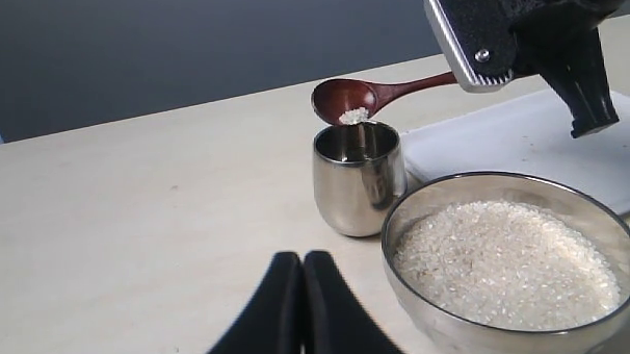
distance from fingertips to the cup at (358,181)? Roughly 27.9 centimeters.
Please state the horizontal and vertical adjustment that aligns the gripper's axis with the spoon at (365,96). Right by 6.0 centimeters; down by 3.8 centimeters.
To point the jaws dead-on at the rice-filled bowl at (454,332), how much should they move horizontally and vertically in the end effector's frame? Right by 8.4 centimeters; down by 11.5 centimeters.
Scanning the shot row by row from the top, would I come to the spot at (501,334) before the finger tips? No.
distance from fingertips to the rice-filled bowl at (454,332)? Roughly 18.9 centimeters.
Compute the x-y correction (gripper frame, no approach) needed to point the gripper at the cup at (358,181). Right by 4.7 centimeters; down by 8.6 centimeters.
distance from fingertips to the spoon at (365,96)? Roughly 34.6 centimeters.
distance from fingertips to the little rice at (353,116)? Roughly 32.9 centimeters.
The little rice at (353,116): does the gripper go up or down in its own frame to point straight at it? Down.
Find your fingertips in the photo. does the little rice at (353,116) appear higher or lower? Higher.
